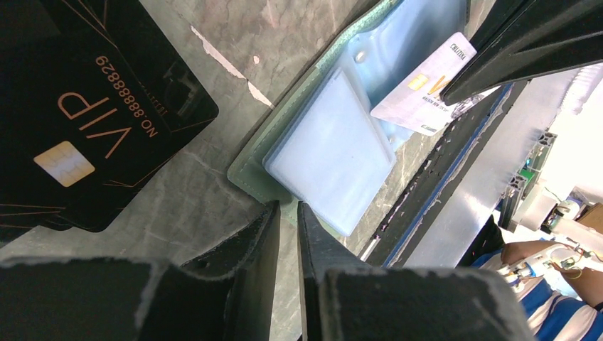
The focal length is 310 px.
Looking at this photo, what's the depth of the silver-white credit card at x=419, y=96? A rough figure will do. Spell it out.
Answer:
Sixteen centimetres.
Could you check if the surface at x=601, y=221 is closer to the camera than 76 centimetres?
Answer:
No.
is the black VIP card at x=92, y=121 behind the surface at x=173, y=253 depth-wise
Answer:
No.
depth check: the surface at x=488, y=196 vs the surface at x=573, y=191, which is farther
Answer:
The surface at x=573, y=191.
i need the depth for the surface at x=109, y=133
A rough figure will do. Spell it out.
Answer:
Eight centimetres.
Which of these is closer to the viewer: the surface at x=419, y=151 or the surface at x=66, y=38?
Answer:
The surface at x=66, y=38.
